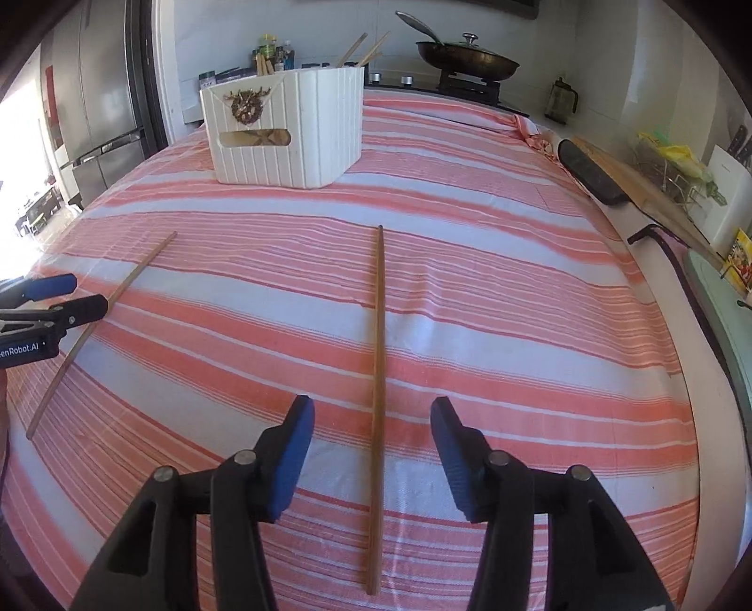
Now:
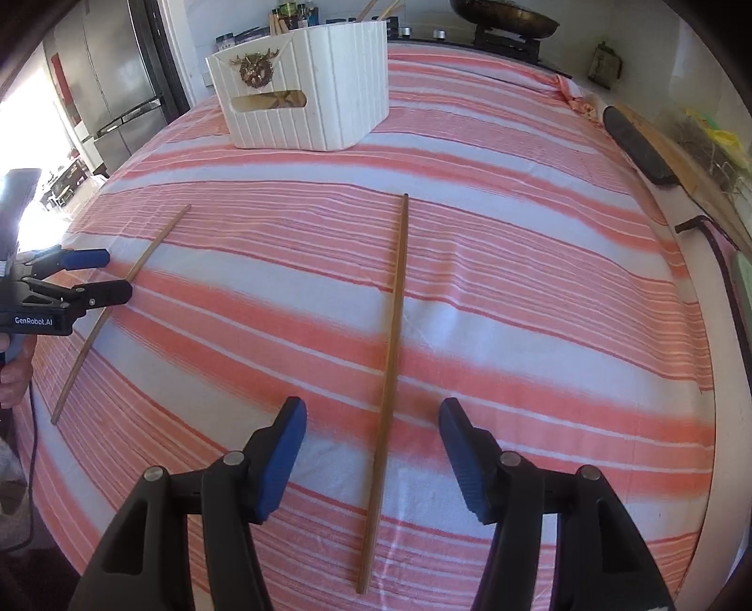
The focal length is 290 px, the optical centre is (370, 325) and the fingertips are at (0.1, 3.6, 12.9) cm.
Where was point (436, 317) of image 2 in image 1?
[415, 327]
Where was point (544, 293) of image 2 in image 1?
[510, 304]
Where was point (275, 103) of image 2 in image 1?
[258, 141]
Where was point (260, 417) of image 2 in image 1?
[254, 424]
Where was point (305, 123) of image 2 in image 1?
[287, 161]
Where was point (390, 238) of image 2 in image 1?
[368, 263]
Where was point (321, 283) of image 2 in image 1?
[307, 302]
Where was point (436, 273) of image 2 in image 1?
[412, 291]
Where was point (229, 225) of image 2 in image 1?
[216, 251]
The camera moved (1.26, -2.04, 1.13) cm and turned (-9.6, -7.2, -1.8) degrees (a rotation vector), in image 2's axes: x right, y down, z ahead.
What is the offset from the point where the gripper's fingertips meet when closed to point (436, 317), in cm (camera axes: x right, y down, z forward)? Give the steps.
Match in image 1: (415, 327)
Lens distortion: small
With the camera's turn undone = (415, 327) rotated by (9.6, 7.2, 1.8) degrees = (455, 279)
Shift in y = 279 - 317 = -38 px
Pixels from centre = 279 - 325 = -46 px
Depth = (focal length · move down - pixels from centre · move ahead) / shift = (290 · (-2.04) - (-46) · 1.13) / (-38) = (-591.6 - (-51.98)) / (-38) = -539.62 / (-38) = 14.2 cm
Right of the camera = (x - centre x) · depth / focal length = (436 - 370) · 14.2 / 290 = 3.2 cm
Down from the camera = (y - centre y) · depth / focal length = (317 - 325) · 14.2 / 290 = -0.4 cm
From the fingertips = (right, down, depth) - fingertips = (3.2, -0.4, 14.2) - (0.1, 3.6, 12.9) = (3.1, -4.0, 1.3) cm
Would closing now pinch that exact spot? no
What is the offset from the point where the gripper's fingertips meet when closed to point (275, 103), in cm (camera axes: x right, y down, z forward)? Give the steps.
Match in image 1: (258, 141)
Lens distortion: too large to triangulate
Depth ≈ 19.8 cm
Right of the camera ≈ -8.8 cm
Down from the camera ≈ -20.5 cm
From the fingertips = (right, down, depth) - fingertips = (-8.8, -20.5, 19.8) - (0.1, 3.6, 12.9) = (-8.9, -24.1, 6.9) cm
Would closing now pinch that exact spot? no
